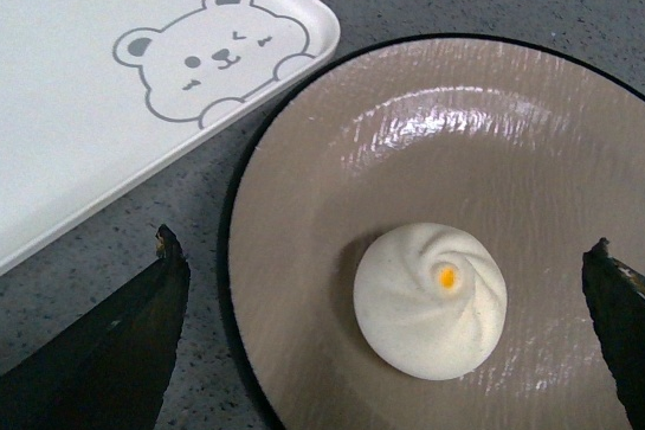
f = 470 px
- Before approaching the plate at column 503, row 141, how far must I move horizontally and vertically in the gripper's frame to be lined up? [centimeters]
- right: 8 cm, down: 4 cm
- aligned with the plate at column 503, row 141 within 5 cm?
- no
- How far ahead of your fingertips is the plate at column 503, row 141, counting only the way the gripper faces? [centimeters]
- 14 cm
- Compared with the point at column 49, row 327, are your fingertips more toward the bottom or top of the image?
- top
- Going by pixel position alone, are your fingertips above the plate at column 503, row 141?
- no
